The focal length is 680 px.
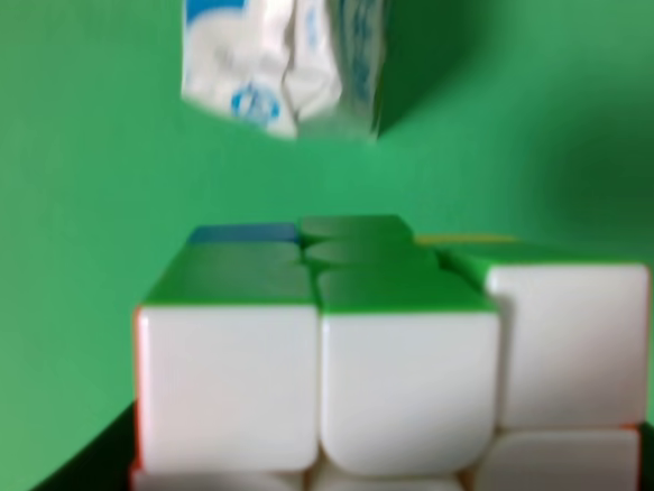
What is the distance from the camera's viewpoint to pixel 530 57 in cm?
25.9

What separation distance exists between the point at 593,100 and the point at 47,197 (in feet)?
0.74

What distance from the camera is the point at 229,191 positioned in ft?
0.92

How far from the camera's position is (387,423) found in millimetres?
77

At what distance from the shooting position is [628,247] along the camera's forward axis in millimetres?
259

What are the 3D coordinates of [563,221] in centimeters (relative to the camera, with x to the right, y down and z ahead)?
(9.1, -0.9, 26.2)

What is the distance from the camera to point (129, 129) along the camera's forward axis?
0.29 meters

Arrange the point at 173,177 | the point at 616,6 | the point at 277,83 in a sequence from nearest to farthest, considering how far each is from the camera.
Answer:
the point at 277,83 → the point at 616,6 → the point at 173,177

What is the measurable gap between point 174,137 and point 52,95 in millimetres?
56

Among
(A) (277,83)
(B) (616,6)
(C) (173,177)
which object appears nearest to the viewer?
(A) (277,83)

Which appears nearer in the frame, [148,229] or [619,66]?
[619,66]

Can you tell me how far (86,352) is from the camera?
29.8 centimetres

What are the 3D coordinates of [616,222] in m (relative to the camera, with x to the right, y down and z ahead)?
(0.109, -0.009, 0.259)

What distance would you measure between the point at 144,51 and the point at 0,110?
0.07 metres

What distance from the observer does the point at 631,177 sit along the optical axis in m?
0.26

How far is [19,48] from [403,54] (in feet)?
0.53

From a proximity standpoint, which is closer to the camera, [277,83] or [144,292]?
[277,83]

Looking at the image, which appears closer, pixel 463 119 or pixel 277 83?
pixel 277 83

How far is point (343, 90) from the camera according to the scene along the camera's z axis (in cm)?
18.2

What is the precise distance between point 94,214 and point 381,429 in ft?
0.79

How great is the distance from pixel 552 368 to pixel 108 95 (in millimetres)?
250

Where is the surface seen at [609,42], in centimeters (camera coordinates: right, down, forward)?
(10.5, -7.6, 25.5)

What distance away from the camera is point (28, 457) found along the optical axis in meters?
0.31
